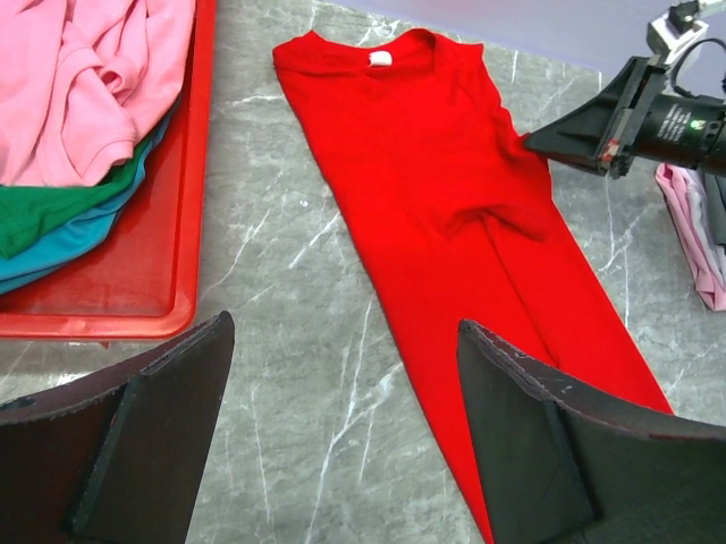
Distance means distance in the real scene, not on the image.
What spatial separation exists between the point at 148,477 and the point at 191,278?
0.204 metres

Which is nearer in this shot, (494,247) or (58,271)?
(58,271)

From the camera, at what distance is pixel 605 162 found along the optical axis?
0.401 meters

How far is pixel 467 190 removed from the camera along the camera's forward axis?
18.38 inches

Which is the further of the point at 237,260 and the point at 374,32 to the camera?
the point at 374,32

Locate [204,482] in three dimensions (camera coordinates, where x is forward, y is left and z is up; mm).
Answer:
(314, 112, -148)

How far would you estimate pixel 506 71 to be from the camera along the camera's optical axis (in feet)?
1.910

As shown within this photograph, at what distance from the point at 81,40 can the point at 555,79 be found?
0.564 metres

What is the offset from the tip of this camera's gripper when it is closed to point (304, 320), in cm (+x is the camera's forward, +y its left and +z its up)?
(22.9, 4.2, -2.1)

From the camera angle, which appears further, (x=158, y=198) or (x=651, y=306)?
(x=651, y=306)

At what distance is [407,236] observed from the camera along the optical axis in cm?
43.0

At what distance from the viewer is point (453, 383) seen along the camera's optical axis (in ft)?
1.298

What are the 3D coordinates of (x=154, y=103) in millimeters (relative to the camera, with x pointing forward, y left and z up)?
(363, 170, 141)

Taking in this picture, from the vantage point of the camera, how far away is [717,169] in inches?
14.70

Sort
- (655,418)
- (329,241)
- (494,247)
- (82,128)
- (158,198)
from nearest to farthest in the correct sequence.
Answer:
(655,418) < (82,128) < (158,198) < (329,241) < (494,247)

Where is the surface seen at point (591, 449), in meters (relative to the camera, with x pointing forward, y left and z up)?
(0.062, -0.033, -0.025)

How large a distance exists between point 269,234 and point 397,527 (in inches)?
10.39

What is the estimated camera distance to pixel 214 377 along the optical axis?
13.2 cm

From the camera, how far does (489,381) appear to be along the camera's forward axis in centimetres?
11.2

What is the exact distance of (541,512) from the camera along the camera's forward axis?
0.260 feet

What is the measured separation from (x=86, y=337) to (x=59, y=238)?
4.11 inches

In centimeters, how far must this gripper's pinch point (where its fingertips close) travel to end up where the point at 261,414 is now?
22.4

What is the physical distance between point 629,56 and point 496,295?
465mm

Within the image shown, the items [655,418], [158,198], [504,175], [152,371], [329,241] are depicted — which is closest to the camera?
[655,418]

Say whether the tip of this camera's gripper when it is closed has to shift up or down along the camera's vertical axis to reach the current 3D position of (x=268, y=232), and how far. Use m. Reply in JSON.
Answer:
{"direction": "up", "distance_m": 0.055}

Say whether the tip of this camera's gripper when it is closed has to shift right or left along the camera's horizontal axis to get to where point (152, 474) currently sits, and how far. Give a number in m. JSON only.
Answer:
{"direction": "left", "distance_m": 0.039}

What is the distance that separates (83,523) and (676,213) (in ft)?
2.295
